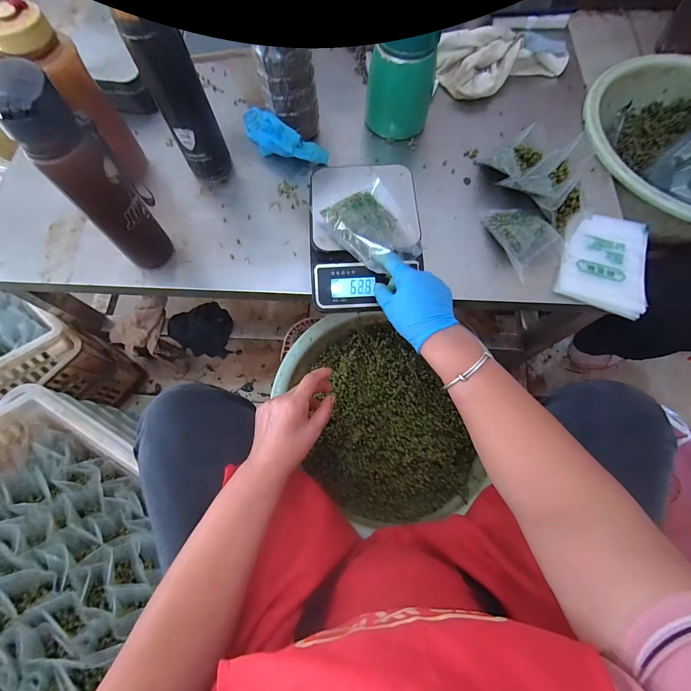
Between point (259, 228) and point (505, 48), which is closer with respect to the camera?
point (259, 228)

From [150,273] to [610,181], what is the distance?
718mm

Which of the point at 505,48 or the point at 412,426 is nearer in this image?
the point at 412,426

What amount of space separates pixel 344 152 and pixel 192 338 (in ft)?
1.490

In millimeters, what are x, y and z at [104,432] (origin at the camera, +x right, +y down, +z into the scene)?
(-411, 148, 568)

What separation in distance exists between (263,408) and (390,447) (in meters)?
0.206

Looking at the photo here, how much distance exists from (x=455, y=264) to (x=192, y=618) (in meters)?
0.502

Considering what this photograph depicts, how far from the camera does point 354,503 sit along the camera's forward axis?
1.717 ft

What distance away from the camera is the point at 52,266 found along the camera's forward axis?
49.3cm

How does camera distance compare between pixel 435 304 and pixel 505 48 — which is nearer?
pixel 435 304

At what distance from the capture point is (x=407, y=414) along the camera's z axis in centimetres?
52.8

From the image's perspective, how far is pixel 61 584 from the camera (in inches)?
17.69

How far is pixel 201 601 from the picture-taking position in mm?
291

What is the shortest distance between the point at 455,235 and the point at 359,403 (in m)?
0.298

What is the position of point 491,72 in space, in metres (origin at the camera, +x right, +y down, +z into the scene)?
(0.256, -0.478, 0.582)

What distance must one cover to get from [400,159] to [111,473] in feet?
2.400

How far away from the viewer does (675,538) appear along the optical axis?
0.755 meters

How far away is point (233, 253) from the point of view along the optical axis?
49.8 centimetres

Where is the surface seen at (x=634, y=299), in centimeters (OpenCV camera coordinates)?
(39.3, -6.3, 45.3)

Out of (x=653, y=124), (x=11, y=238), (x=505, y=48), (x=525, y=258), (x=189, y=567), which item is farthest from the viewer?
(x=653, y=124)

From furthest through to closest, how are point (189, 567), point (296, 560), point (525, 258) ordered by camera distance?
1. point (525, 258)
2. point (296, 560)
3. point (189, 567)

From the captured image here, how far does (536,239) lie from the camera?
0.442m

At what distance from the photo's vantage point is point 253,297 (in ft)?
1.620
